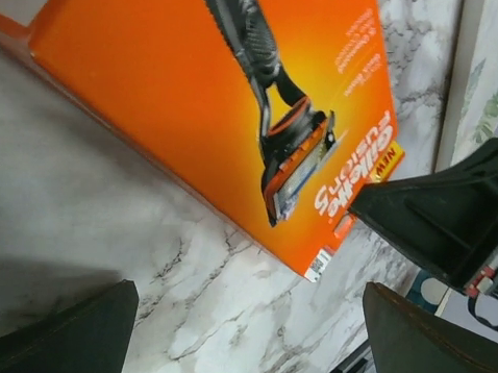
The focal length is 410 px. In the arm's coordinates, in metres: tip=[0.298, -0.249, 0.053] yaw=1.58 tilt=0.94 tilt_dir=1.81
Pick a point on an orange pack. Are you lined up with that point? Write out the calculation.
Orange pack: at (253, 91)
Spot straight below the gripper: (174, 251)
Error right in the picture ≈ 0.021 m
Error up in the picture ≈ 0.066 m
Picture right, in the arm's axes = (cos(yaw), sin(yaw)) = (cos(1.58), sin(1.58)) = (-0.009, 1.000)
Picture up, in the arm's axes = (-sin(yaw), cos(yaw)) = (-1.000, -0.009)
Move = error right × picture right + error up × picture up = 0.021 × (-0.009, 1.000) + 0.066 × (-1.000, -0.009) = (-0.066, 0.020) m
Target = tip + move = (0.298, -0.249) + (-0.066, 0.020) = (0.232, -0.229) m
Length of the move = √((-0.066)² + 0.020²) = 0.069 m
Lined up (within 0.02 m)? 0.069 ≥ 0.02, so no
